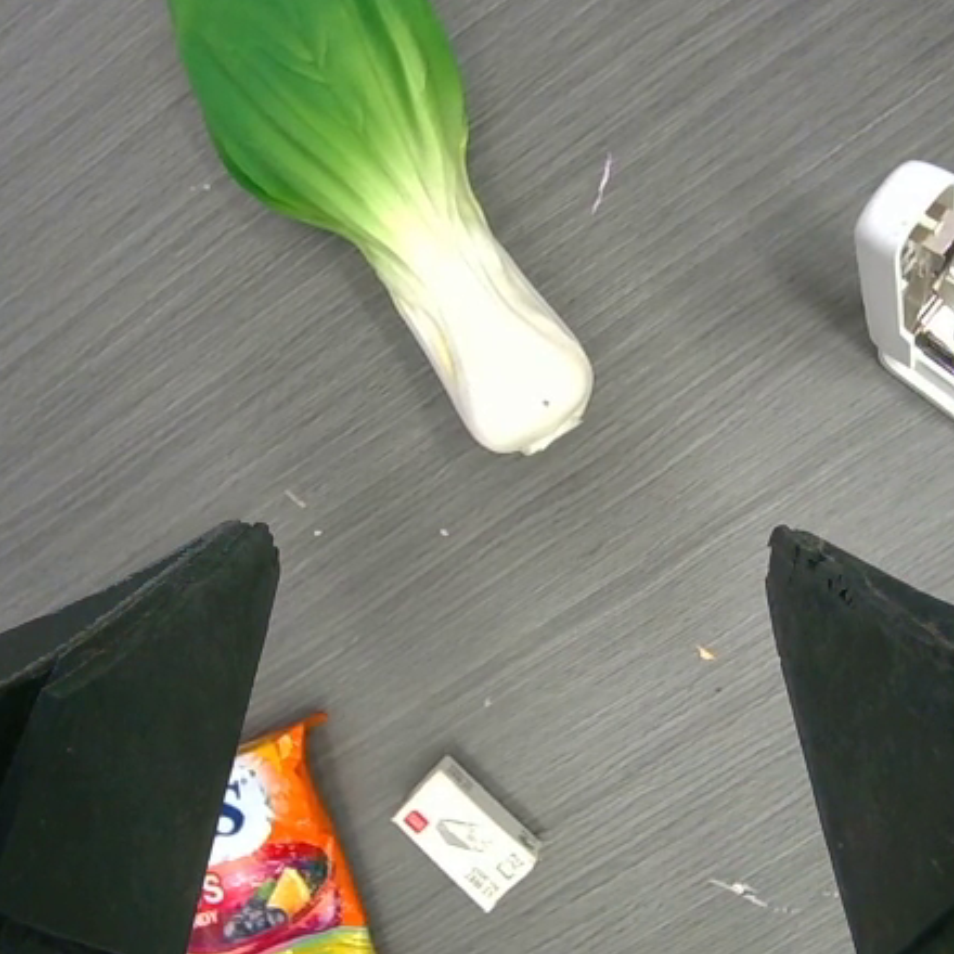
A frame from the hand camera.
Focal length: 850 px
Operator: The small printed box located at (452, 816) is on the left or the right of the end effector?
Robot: Left, I think.
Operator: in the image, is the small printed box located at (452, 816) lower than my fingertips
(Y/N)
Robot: Y.
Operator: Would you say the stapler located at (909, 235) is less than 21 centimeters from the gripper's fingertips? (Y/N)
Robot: Y
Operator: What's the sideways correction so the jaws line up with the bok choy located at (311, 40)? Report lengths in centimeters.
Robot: For the bok choy located at (311, 40): 7.5 centimeters to the left.
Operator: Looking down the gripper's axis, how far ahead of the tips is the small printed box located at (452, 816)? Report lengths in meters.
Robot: The small printed box located at (452, 816): 0.019 meters.
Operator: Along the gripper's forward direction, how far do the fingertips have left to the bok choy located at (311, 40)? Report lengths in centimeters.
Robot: It's 22.2 centimeters.
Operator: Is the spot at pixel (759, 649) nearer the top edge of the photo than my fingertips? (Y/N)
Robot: N.
